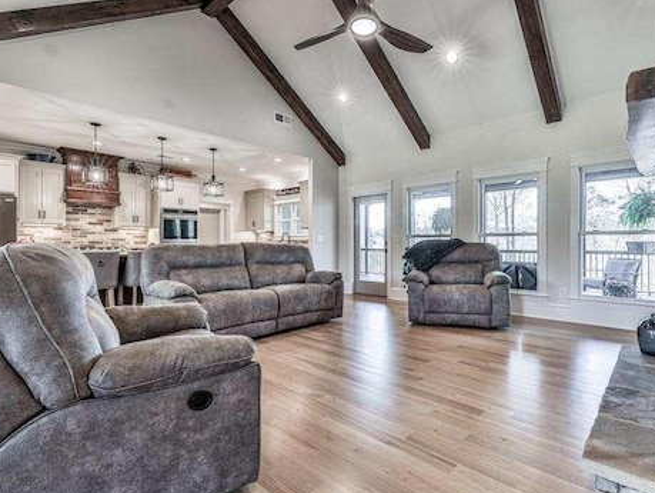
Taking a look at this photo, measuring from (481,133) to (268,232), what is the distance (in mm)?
5577

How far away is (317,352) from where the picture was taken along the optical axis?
12.4 feet

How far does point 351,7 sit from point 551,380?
4.41 metres

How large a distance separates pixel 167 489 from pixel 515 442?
1692 mm

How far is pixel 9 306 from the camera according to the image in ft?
3.86

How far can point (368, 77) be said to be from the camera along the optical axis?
591 centimetres

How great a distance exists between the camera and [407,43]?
3.81 m

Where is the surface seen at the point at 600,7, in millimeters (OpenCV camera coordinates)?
(2774, -2436, 3997)

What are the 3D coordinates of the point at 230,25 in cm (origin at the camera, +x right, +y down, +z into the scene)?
(-146, -334, 581)

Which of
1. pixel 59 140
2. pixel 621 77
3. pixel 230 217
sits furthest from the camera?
pixel 230 217

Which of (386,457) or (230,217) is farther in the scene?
(230,217)

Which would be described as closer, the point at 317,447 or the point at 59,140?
the point at 317,447

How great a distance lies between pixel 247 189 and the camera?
9951 millimetres

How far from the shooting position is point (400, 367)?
3.31 metres

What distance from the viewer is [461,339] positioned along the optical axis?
13.9 feet

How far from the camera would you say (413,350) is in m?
3.82

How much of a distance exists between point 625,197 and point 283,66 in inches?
202

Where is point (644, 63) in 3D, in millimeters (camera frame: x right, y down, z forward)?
(3475, -2016, 4351)

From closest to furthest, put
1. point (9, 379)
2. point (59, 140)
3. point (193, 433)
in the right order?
point (9, 379) → point (193, 433) → point (59, 140)

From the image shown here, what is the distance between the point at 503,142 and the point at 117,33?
17.5 feet

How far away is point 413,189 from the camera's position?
6928mm

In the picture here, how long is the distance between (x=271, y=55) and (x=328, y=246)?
3.60 metres

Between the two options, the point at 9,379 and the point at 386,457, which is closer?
the point at 9,379
